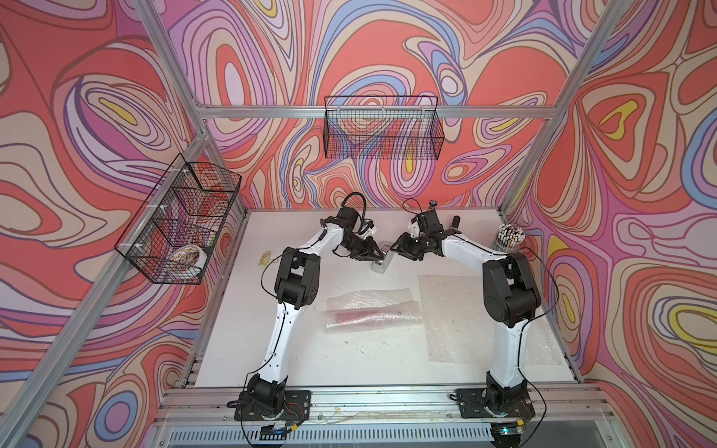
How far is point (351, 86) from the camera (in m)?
0.879
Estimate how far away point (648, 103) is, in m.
0.634
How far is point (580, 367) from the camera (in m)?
0.849
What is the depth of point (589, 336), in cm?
80.7
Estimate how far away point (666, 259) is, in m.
0.594
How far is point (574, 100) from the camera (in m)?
0.861
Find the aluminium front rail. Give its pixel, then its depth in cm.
(426, 419), 73.4 cm
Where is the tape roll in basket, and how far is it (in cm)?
(194, 255), 73.0 cm
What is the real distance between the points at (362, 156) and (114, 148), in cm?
73.4
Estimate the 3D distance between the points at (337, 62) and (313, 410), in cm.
100.8
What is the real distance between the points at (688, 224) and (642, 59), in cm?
40.9
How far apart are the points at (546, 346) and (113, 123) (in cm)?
129.9
